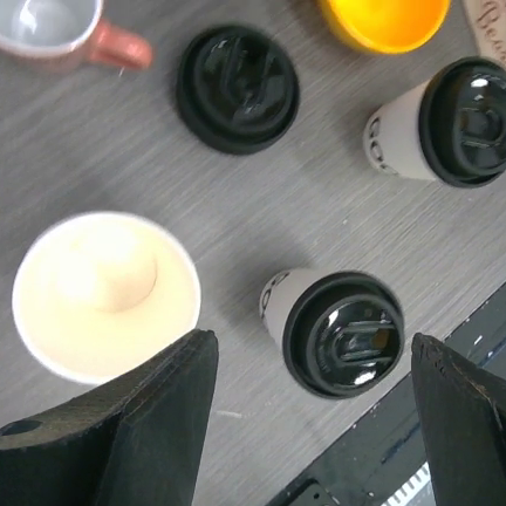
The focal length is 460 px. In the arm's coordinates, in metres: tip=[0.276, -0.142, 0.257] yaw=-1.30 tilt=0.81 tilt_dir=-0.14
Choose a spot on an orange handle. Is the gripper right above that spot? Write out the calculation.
Orange handle: at (117, 47)
Going straight down, the gripper lands at: (198, 263)
Error right in the image ≈ -0.052 m
Error up in the image ≈ 0.137 m
Image right, in the arm's axes = (cos(yaw), sin(yaw)) = (cos(-1.30), sin(-1.30)) = (0.267, -0.964)
Image up, in the arm's axes = (-sin(yaw), cos(yaw)) = (0.964, 0.267)
Move = error right * image right + error up * image up = -0.052 * (0.267, -0.964) + 0.137 * (0.964, 0.267) = (0.118, 0.087) m
New position = tip + move = (0.276, -0.142) + (0.118, 0.087) = (0.394, -0.055) m
Length of the move = sqrt(0.118^2 + 0.087^2) = 0.147 m
Lined up (within 0.02 m)? 0.147 >= 0.02, so no
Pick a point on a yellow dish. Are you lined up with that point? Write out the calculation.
Yellow dish: at (375, 26)
Going straight down, the gripper lands at: (198, 263)
Error right in the image ≈ 0.145 m
Error up in the image ≈ 0.193 m
Image right, in the arm's axes = (cos(yaw), sin(yaw)) = (cos(-1.30), sin(-1.30)) = (0.267, -0.964)
Image up, in the arm's axes = (-sin(yaw), cos(yaw)) = (0.964, 0.267)
Move = error right * image right + error up * image up = 0.145 * (0.267, -0.964) + 0.193 * (0.964, 0.267) = (0.225, -0.088) m
New position = tip + move = (0.276, -0.142) + (0.225, -0.088) = (0.501, -0.230) m
Length of the move = sqrt(0.225^2 + (-0.088)^2) = 0.242 m
Lined up (within 0.02 m)? 0.242 >= 0.02, so no
